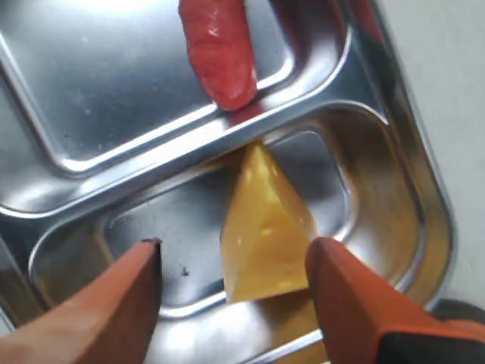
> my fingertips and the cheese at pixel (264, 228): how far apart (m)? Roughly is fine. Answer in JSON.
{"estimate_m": 0.02}
